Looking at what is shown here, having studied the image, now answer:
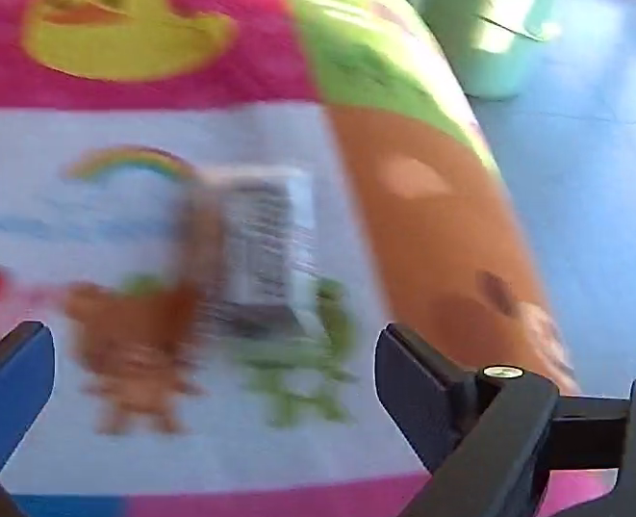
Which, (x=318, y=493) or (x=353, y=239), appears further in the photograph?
(x=353, y=239)

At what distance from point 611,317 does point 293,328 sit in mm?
967

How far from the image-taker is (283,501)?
0.705 ft

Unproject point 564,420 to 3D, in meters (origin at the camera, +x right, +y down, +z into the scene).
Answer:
(0.033, 0.022, 0.089)

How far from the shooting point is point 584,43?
1.707m

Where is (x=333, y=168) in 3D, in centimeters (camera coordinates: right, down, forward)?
(0.7, -4.0, 32.3)

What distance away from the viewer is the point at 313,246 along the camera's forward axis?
0.289 metres

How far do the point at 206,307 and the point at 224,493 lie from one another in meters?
0.073

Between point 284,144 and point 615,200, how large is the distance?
1121 millimetres

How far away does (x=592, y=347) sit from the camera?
3.433ft

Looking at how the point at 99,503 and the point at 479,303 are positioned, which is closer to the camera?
the point at 99,503

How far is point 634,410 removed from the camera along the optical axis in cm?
8.5

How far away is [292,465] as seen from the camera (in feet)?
0.735

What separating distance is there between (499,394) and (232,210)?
210 mm

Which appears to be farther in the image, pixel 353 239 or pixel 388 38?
pixel 388 38

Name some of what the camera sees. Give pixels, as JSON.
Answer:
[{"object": "single clear-wrapped snack", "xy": [250, 246]}]

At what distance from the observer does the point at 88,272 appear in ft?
0.869

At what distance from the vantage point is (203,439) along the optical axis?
226 millimetres
